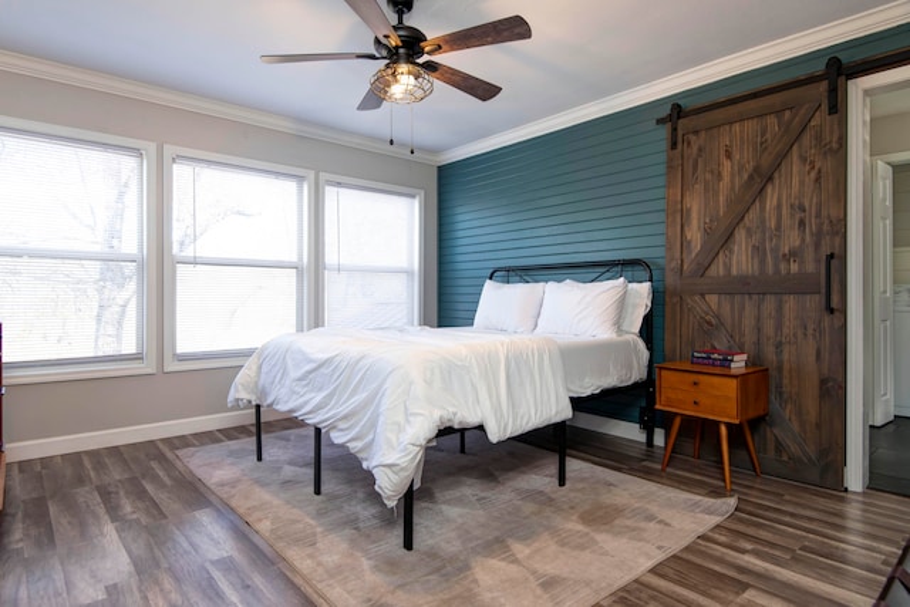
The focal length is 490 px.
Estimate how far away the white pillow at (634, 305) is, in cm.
369.9
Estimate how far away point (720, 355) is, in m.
3.06
